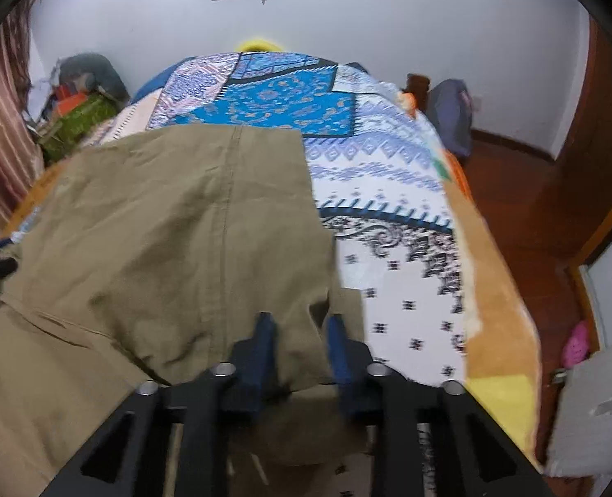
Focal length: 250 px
Question: What's the distance to the pants at (174, 243) from the camera position?
1. 13.2 centimetres
2. 3.8 centimetres
3. 7.1 centimetres
Answer: 1.

Question: How far into the scene is the spot at (129, 168), counting from the camera?
1. 16.9 centimetres
2. 7.7 centimetres
3. 24.9 centimetres
4. 11.4 centimetres
Answer: 1.

Question: When you look at this photo, can you tell me which of the two, the spot at (123, 379) or the spot at (361, 152), is positioned farther away from the camera that took it?
1. the spot at (361, 152)
2. the spot at (123, 379)
Answer: 1.

Question: Range to the spot at (128, 149)?
1. 18.1 centimetres
2. 11.7 centimetres
Answer: 1.

Question: I want to know how far the spot at (223, 177) is from the camera.
1. 73.2 centimetres
2. 8.2 centimetres
3. 17.0 centimetres
4. 35.3 centimetres
Answer: 3.

Question: distance from the spot at (361, 152) to the pants at (174, 243)?
1. 18.4 centimetres
2. 11.9 centimetres
Answer: 1.

Question: How far from the camera would you say the spot at (308, 294) is?
1. 12.2 centimetres
2. 26.8 centimetres
3. 5.6 centimetres
4. 58.9 centimetres
Answer: 1.

